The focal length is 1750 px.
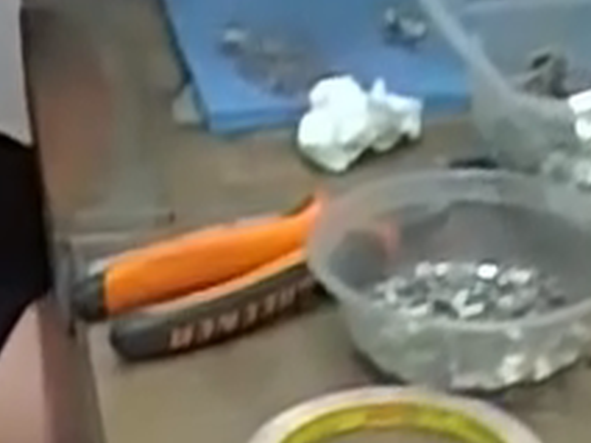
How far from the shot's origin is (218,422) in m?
0.59

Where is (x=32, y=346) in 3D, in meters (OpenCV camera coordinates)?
(-0.125, 0.060, 0.854)

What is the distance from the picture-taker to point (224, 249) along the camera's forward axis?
66.3 cm

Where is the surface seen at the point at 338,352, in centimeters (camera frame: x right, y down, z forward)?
(1.5, 4.7, 62.2)

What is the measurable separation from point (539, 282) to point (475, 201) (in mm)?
48

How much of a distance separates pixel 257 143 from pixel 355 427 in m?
0.24

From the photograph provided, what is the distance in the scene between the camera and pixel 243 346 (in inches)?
24.92

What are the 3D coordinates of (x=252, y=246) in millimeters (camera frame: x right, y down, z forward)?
(-16, 10, 671)

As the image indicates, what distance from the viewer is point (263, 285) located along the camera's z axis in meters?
0.63

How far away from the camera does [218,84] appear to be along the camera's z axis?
830 mm

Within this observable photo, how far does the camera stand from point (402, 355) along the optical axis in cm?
60.6

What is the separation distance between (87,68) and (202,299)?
36.1cm

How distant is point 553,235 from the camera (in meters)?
0.67

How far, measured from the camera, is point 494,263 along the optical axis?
2.172 ft

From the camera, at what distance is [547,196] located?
2.208 ft

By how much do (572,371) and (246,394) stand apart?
11.5 cm
